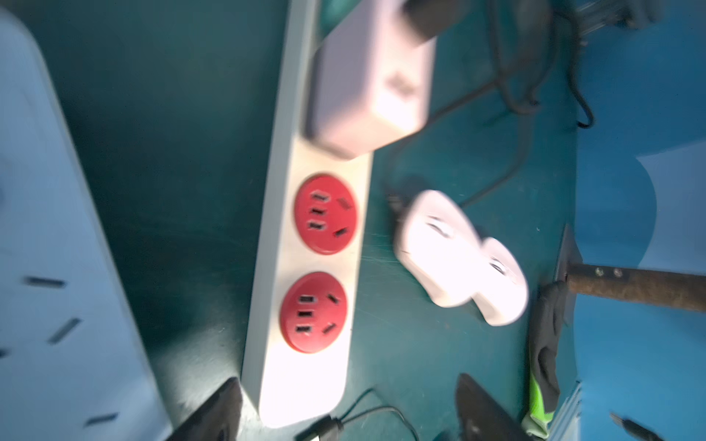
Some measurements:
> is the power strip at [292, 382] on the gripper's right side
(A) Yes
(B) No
(B) No
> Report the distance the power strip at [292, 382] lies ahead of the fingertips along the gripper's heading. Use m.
0.009 meters
